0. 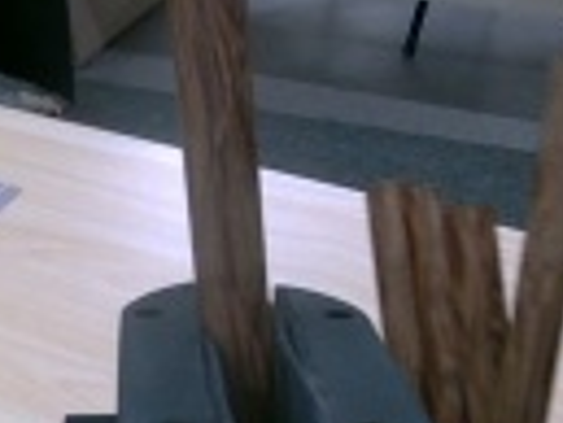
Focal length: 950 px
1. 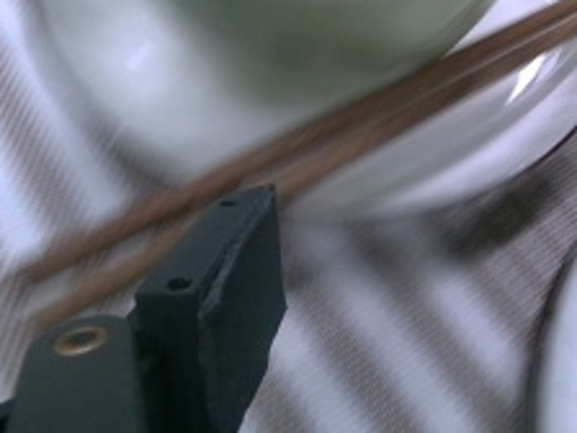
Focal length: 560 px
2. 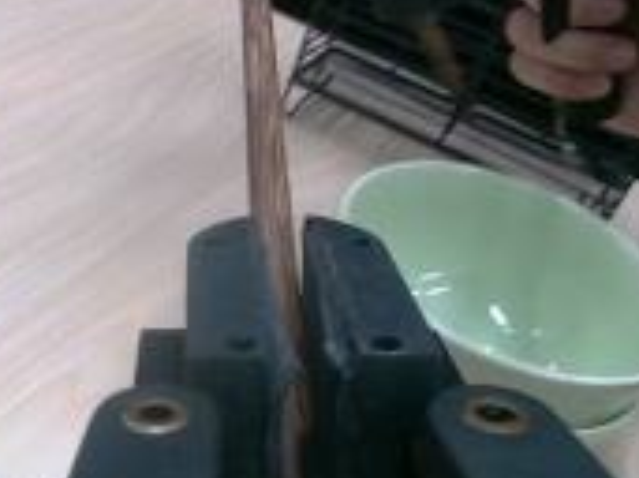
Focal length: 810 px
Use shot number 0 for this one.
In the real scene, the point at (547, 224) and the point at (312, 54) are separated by 1.88 m, point to point.
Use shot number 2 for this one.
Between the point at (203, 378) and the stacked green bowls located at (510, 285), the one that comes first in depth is the point at (203, 378).
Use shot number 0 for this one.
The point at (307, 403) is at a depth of 0.08 m.
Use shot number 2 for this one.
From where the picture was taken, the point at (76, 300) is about 0.32 m away.
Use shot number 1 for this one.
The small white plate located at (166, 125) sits 0.18 m from the camera.
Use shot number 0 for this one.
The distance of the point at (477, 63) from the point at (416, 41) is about 0.15 m.
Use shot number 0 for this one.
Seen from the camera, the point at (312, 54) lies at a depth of 2.02 m.
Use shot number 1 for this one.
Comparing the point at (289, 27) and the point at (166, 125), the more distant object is the point at (166, 125).
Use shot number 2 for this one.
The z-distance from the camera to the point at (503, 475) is 0.07 m.
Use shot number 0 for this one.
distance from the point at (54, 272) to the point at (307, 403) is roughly 0.39 m
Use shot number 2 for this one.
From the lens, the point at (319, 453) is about 0.08 m away.
